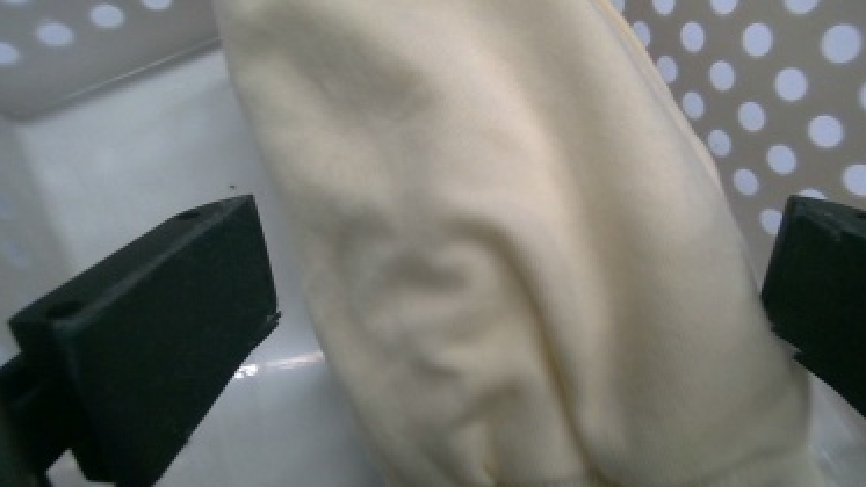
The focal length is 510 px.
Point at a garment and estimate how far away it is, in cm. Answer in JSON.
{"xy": [511, 270], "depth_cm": 9.1}
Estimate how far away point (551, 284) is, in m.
0.088
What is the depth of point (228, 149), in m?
0.165
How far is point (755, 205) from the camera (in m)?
0.157
